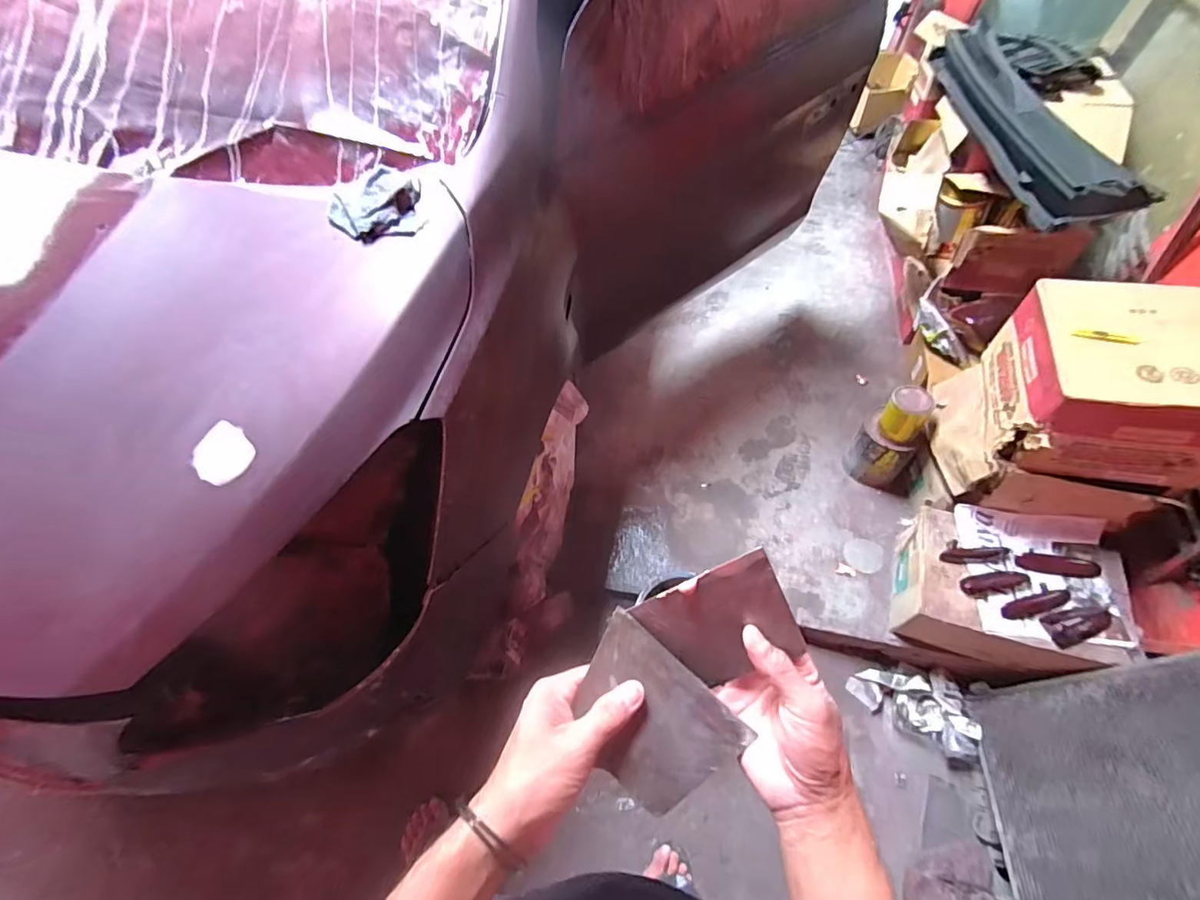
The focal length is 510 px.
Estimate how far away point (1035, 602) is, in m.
1.174
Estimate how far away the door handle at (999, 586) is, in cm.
121.8
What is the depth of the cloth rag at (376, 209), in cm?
74.2
